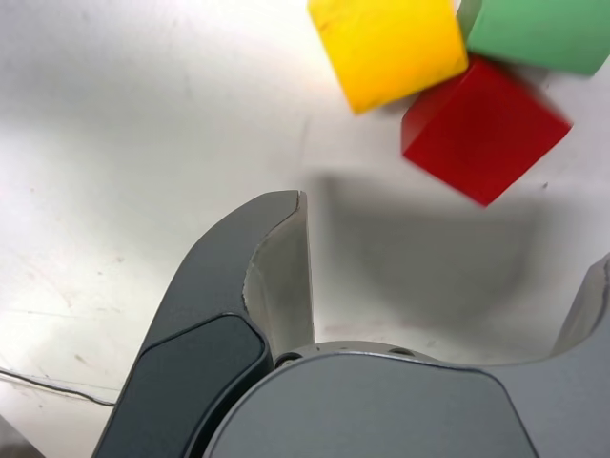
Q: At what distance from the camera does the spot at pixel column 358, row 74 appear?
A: 125 mm
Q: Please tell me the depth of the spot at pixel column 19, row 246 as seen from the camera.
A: 288 mm
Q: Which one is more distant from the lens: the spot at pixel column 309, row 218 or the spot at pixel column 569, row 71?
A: the spot at pixel column 309, row 218
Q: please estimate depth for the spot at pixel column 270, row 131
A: 188 mm
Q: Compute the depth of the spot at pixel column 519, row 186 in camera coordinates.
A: 178 mm
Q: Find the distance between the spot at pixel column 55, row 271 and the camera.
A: 297 mm
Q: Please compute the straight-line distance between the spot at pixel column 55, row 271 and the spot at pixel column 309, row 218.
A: 222 mm
